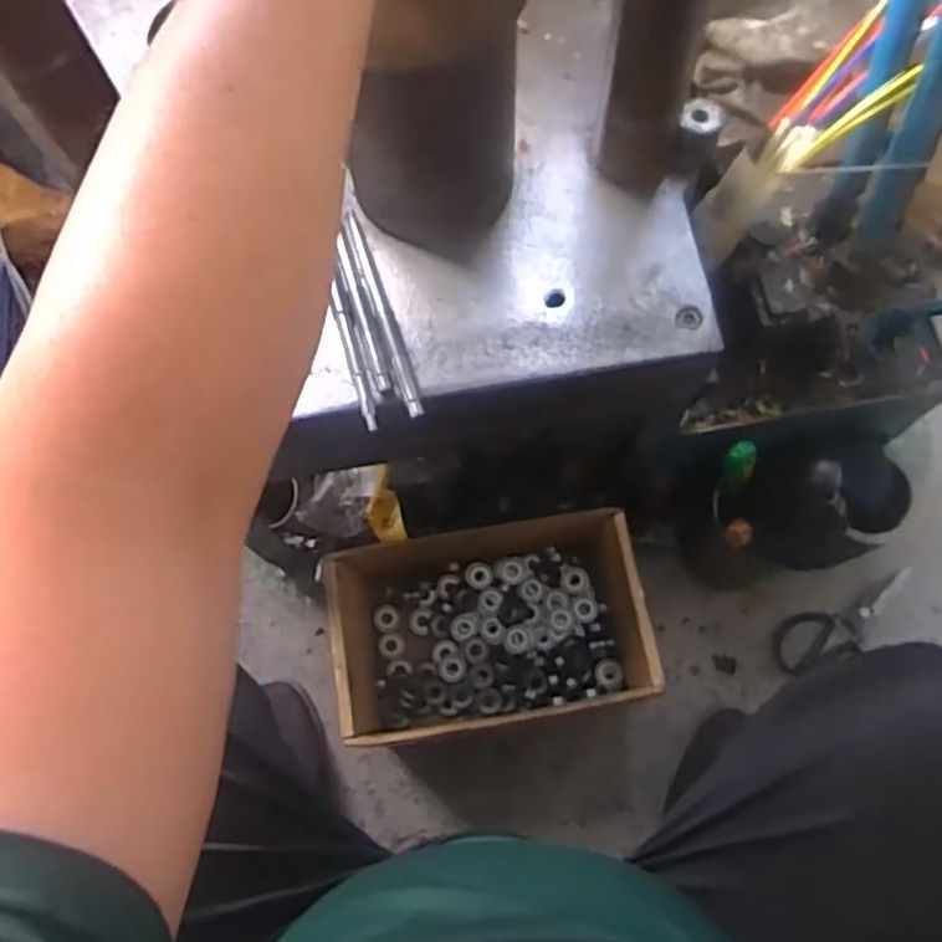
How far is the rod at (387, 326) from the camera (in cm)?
61.0
